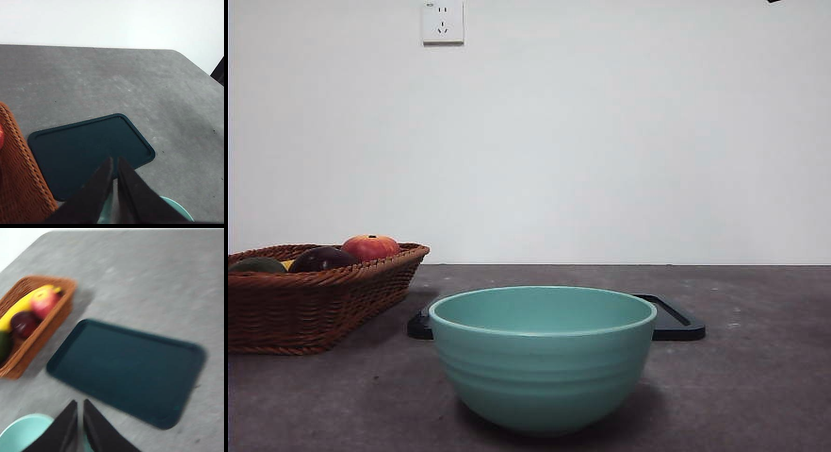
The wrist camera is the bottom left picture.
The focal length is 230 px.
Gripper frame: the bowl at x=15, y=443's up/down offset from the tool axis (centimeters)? 20.1 cm down
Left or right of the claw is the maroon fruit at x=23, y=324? left
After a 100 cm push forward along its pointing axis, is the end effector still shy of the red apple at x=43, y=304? nope
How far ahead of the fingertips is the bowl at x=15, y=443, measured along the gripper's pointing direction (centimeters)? 19.3 cm
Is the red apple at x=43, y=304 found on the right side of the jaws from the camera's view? nope
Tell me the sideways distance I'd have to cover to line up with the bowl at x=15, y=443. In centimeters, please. 10.3 cm left
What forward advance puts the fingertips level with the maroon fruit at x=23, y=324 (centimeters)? 39.7 cm
